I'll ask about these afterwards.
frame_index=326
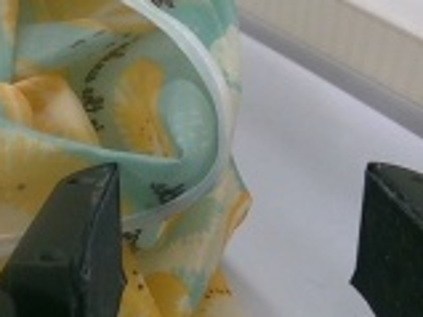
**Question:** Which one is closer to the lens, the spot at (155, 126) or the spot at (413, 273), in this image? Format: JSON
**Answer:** {"result": "spot at (413, 273)"}

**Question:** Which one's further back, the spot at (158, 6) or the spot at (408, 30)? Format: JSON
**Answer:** {"result": "spot at (408, 30)"}

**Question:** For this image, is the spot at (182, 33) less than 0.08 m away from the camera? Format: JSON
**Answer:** {"result": false}

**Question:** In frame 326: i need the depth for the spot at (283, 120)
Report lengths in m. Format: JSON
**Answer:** {"result_m": 0.259}

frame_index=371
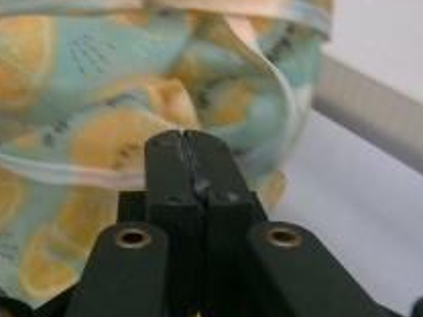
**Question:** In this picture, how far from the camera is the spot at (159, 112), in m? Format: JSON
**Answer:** {"result_m": 0.148}

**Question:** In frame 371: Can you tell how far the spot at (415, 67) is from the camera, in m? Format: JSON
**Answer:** {"result_m": 0.308}

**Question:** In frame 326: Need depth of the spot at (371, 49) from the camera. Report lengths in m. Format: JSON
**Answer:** {"result_m": 0.251}

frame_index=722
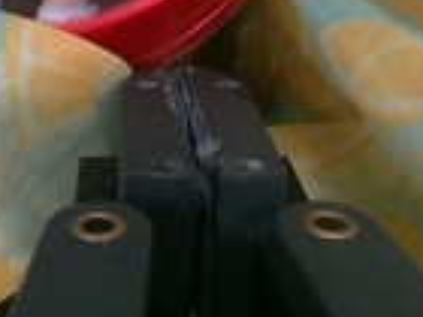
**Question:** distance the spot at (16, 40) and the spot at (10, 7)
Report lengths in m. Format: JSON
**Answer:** {"result_m": 0.012}

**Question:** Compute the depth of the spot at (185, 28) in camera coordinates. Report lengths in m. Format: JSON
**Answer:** {"result_m": 0.099}

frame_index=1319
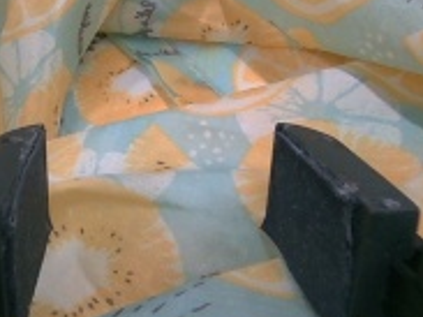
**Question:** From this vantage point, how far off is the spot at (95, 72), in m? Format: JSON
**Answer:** {"result_m": 0.191}

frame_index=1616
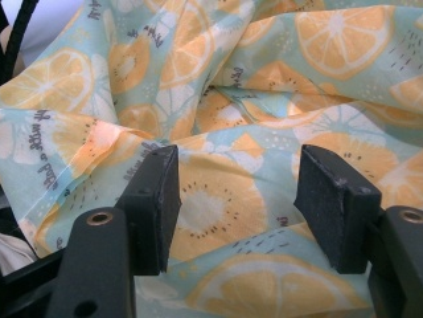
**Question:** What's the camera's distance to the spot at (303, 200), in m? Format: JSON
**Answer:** {"result_m": 0.106}

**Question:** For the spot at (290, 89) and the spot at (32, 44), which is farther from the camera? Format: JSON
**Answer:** {"result": "spot at (32, 44)"}

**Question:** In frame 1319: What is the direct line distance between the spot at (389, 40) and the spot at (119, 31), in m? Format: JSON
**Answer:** {"result_m": 0.095}

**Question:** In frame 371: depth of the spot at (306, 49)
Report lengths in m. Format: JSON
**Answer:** {"result_m": 0.166}

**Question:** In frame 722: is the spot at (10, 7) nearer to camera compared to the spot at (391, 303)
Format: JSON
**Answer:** {"result": false}

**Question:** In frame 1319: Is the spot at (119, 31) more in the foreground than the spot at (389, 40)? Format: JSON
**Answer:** {"result": false}

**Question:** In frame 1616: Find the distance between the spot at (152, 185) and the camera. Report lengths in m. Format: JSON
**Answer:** {"result_m": 0.078}

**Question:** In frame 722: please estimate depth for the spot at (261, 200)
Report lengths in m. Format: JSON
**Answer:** {"result_m": 0.077}

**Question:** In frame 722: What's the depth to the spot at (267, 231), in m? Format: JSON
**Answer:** {"result_m": 0.075}

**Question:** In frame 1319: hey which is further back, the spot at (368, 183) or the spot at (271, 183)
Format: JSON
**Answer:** {"result": "spot at (271, 183)"}

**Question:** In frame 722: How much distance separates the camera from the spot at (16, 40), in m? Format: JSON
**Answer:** {"result_m": 0.080}

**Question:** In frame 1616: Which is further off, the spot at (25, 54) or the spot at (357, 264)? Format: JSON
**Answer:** {"result": "spot at (25, 54)"}

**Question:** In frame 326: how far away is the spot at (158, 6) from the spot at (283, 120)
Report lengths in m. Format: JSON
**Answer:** {"result_m": 0.148}

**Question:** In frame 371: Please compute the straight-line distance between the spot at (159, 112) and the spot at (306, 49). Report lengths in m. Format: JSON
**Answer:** {"result_m": 0.060}

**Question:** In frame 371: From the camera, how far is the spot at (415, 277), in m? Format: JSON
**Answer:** {"result_m": 0.232}

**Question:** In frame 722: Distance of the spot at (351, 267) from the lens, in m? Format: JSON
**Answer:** {"result_m": 0.067}

